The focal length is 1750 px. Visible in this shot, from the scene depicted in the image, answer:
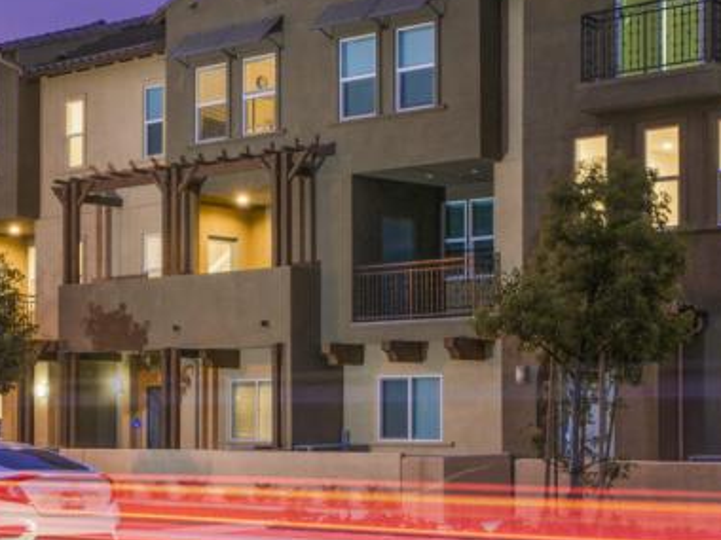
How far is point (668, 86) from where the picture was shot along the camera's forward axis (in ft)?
87.5

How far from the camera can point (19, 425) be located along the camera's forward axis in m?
38.9

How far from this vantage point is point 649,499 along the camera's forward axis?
2258 cm

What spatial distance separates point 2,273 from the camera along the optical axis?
34.5m

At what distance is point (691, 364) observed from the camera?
26827 millimetres

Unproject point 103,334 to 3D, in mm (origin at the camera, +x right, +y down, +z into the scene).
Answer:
(-5117, 1287, 35468)

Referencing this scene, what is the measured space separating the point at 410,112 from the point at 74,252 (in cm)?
915

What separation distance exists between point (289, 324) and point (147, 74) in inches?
305

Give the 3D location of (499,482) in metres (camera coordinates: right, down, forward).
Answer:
(2.00, 3.04, 24.97)

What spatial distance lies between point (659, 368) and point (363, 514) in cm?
538

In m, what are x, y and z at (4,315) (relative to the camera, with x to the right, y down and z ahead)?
(-6.75, 0.86, 33.89)

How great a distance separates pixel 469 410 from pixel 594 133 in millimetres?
5743

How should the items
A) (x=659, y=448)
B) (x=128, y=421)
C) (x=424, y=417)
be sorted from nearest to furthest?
(x=659, y=448)
(x=424, y=417)
(x=128, y=421)

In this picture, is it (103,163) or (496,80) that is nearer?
(496,80)

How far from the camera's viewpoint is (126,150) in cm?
3706

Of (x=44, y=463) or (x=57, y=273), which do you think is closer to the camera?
(x=44, y=463)

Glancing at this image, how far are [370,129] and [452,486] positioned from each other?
9.14 metres

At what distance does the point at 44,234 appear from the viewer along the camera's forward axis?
3902cm

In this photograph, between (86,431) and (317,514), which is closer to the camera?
(317,514)

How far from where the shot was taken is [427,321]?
30.2m

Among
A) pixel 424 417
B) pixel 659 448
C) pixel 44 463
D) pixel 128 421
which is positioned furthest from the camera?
pixel 128 421

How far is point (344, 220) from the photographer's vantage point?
106ft

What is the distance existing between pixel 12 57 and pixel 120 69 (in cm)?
288
